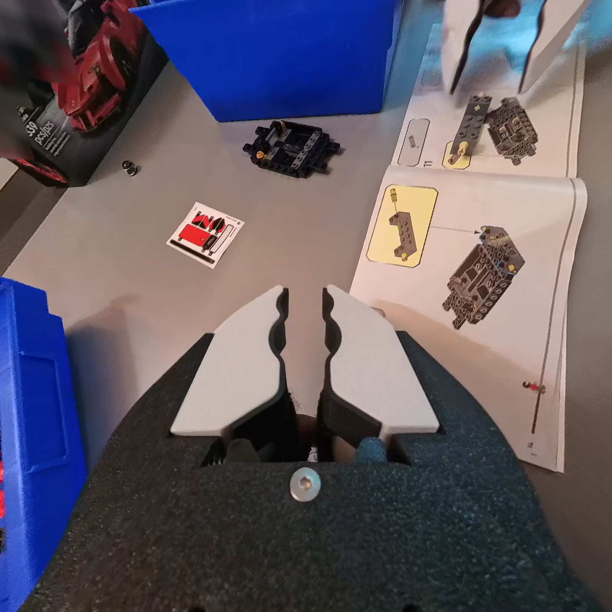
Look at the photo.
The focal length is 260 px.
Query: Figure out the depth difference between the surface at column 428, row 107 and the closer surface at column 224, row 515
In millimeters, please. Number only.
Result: 185
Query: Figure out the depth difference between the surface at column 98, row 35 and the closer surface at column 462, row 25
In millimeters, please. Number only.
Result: 106
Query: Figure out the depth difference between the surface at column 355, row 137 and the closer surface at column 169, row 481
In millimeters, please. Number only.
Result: 188
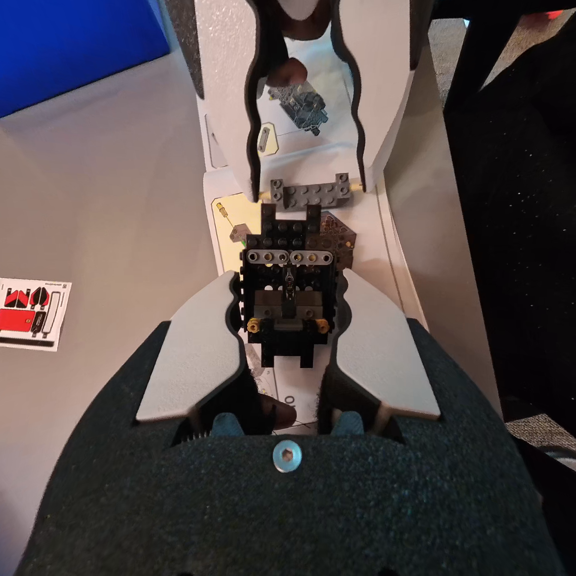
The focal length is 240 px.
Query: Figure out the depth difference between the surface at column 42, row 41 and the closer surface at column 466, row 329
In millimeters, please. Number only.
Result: 33
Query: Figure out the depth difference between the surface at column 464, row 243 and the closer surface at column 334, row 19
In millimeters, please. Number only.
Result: 64
